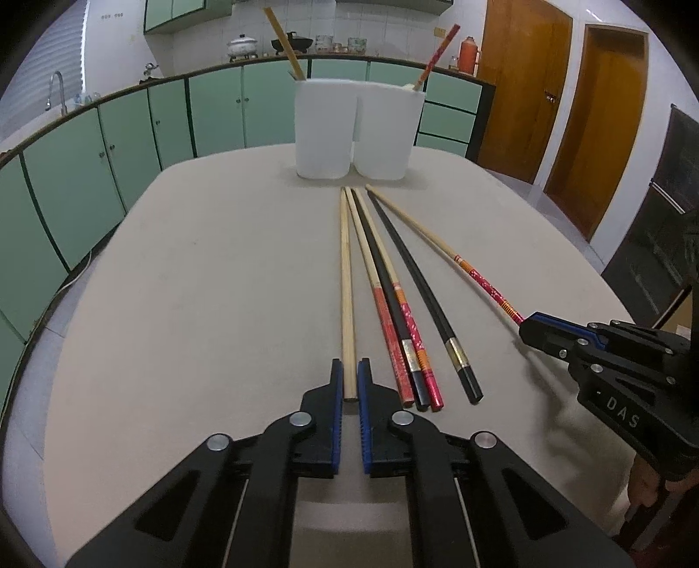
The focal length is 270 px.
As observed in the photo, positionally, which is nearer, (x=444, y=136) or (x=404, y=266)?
(x=404, y=266)

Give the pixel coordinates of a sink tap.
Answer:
(63, 104)

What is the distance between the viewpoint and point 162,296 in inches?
6.46

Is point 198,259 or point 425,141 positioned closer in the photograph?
point 198,259

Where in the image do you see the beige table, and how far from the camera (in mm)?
(209,284), 176 mm

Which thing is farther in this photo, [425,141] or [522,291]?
[425,141]

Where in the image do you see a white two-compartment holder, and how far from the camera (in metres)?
[354,127], 0.258 metres

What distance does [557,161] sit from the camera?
171.5cm

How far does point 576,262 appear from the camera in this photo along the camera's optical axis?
0.246 m

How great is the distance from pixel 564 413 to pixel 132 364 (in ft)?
0.934

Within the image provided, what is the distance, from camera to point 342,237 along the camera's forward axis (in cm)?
21.7

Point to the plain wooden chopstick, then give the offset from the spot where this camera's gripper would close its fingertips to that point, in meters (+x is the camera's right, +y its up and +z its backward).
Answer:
[345,279], offset (-0.002, 0.047, -0.052)

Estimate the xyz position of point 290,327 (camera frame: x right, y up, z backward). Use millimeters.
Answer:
(-35, -18, -158)

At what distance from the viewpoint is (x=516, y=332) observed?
0.168 metres

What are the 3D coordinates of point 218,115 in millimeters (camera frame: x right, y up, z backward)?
(-945, 1315, -1430)

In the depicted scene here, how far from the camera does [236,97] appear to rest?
4.402ft

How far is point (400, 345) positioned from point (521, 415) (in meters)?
0.089

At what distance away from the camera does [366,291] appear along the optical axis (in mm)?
183

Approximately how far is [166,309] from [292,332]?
96mm

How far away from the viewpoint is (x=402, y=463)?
6.3 centimetres

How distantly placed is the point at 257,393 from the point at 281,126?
6.271 ft
